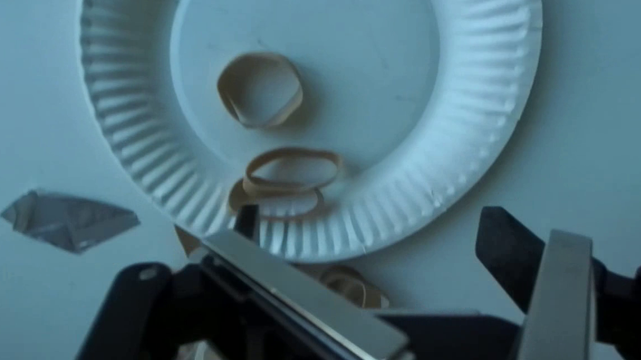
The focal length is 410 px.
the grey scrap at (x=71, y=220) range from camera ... 24.0 centimeters.
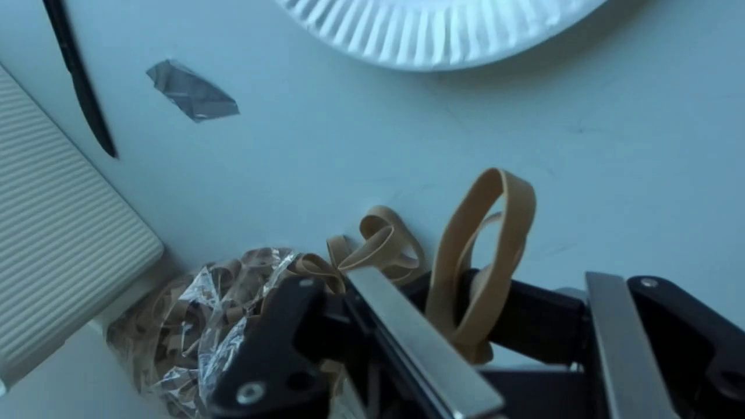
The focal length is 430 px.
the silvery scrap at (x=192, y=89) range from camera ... 30.8 centimeters.
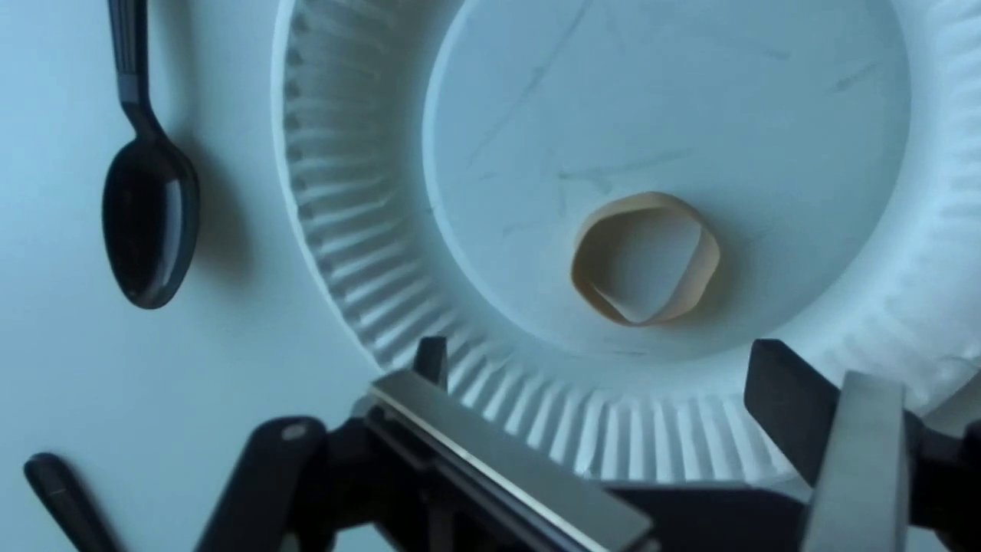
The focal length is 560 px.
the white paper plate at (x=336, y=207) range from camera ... 18.3 centimeters.
